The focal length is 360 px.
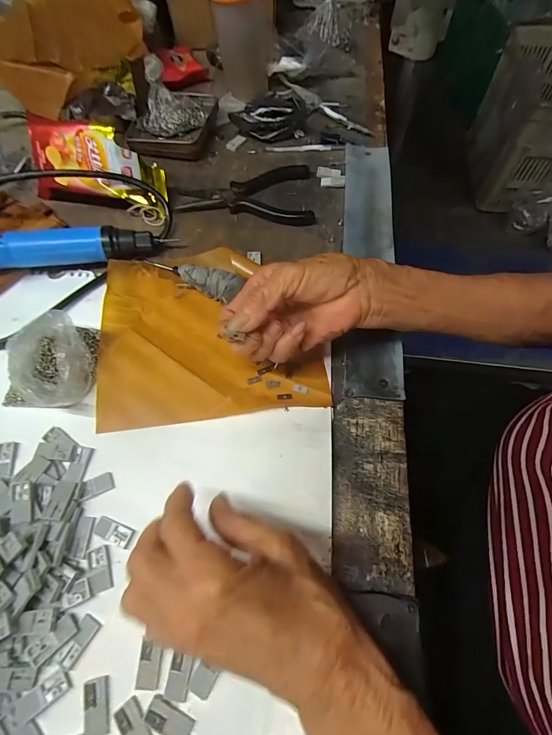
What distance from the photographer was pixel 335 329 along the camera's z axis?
26.8cm

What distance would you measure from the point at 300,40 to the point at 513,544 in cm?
72.0

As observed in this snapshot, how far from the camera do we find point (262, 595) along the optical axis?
150mm

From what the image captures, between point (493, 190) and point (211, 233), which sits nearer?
point (211, 233)

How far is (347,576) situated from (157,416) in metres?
0.189

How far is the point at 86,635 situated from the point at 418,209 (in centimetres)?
164.5

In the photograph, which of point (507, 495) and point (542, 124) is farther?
point (542, 124)

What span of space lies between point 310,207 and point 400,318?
215 mm

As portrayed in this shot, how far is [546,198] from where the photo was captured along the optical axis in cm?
125.1

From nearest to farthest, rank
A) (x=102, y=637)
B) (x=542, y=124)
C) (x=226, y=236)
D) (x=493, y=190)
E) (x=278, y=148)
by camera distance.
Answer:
(x=102, y=637)
(x=226, y=236)
(x=278, y=148)
(x=542, y=124)
(x=493, y=190)

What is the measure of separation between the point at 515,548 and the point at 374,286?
8.13 inches

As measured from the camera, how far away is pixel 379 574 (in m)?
0.249

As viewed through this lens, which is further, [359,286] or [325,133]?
[325,133]

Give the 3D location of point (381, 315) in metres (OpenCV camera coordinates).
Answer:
(0.079, -0.039, 0.273)

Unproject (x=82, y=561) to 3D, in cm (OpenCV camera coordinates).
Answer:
(-13.6, 13.6, 25.5)

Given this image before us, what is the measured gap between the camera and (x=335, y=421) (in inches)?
11.75

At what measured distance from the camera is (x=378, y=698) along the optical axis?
0.145m

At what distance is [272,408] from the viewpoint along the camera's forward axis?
0.303 meters

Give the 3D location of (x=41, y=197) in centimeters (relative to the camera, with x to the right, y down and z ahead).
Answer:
(-28.3, -20.5, 43.8)

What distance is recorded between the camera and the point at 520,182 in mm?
1277

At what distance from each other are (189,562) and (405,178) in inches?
63.29

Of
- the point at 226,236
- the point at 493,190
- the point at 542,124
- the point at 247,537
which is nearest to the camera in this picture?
the point at 247,537

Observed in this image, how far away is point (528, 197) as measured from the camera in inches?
51.51
